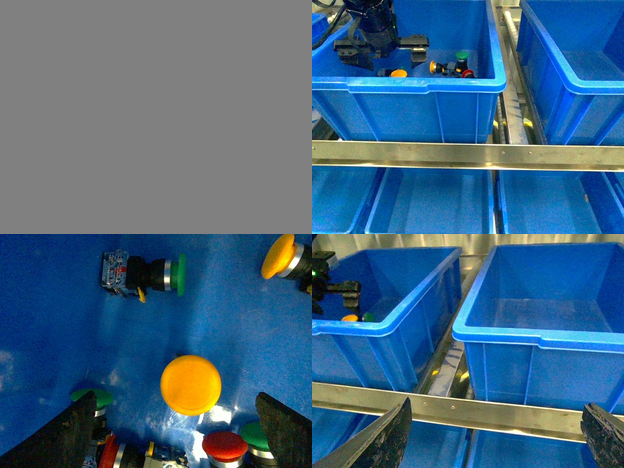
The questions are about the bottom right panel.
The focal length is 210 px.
Need depth of the metal rail at column 441, row 405 from the camera.
=> 0.375 m
How far away from the viewer does the empty box at column 546, row 341 sit?
=> 0.249 m
so is the metal rail at column 441, row 405 left of the tool tip or what
(yes/no)
=> Yes
In the left-right direction, how far is the empty box at column 546, row 341 from the fingers?
=> Right: 0.073 m
